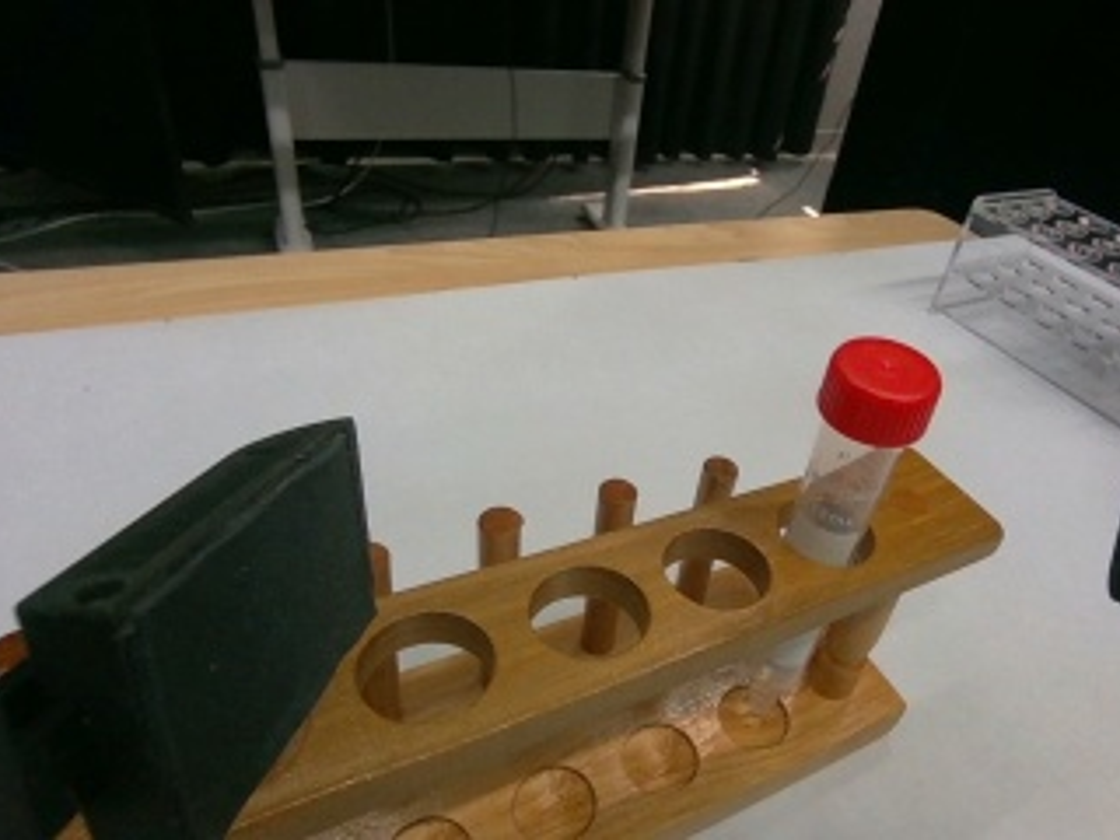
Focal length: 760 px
<question>is the wooden tube rack @ (526, 736) down or up from the red screw cap @ (883, 379) in the frame</question>
<answer>Down</answer>
<question>Is the width of the red screw cap @ (883, 379) too great for fingers that open to 3.4 cm? Return a boolean.</question>
<answer>False</answer>
<question>To place the red screw cap @ (883, 379) at the wooden tube rack @ (526, 736), which direction across the image would it travel, left or right?</question>
<answer>Left</answer>
